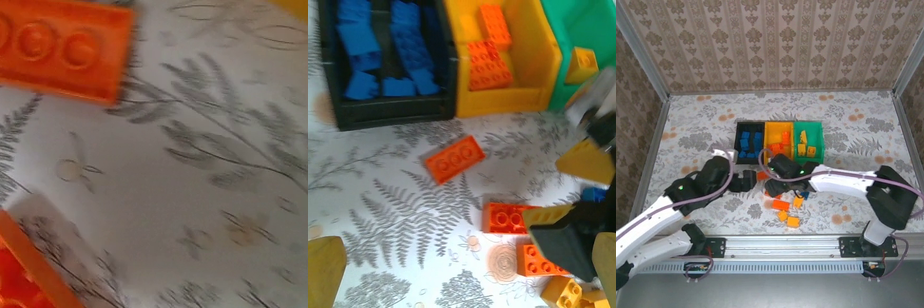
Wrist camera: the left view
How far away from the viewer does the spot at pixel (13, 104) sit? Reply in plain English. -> The camera is separated from the spot at pixel (13, 104) by 14.7 centimetres.
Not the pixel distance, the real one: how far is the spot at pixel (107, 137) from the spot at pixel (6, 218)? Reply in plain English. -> Measured point to point, the spot at pixel (107, 137) and the spot at pixel (6, 218) are 4.6 centimetres apart.
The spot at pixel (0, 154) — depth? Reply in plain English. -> The depth of the spot at pixel (0, 154) is 14.6 centimetres.
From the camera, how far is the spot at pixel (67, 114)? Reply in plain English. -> The camera sees the spot at pixel (67, 114) at a depth of 14.8 centimetres.
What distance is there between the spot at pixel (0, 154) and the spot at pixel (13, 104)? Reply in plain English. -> distance from the spot at pixel (0, 154) to the spot at pixel (13, 104) is roughly 1.9 centimetres
